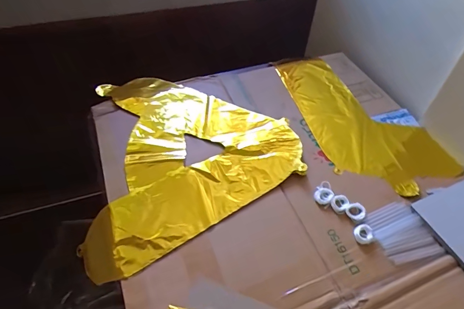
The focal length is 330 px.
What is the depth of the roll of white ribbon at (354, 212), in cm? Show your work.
Opposite edges: (348, 205), (364, 218)
Real size: about 3.0 cm
Apparent size = sqrt((364 - 348)^2 + (218 - 205)^2) = 21 px
Distance = focal length * real size / apparent size = 330 * 3.0 / 21 = 47.1 cm
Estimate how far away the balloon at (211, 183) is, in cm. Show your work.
Opposite edges: (88, 275), (298, 136)
Real size: about 42.7 cm
Apparent size = sqrt((298 - 88)^2 + (275 - 136)^2) = 252 px
Distance = focal length * real size / apparent size = 330 * 42.7 / 252 = 55.9 cm
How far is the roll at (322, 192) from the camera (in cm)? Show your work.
Opposite edges: (324, 181), (324, 206)
Real size: about 3.8 cm
Apparent size = 206 - 181 = 25 px
Distance = focal length * real size / apparent size = 330 * 3.8 / 25 = 50.2 cm
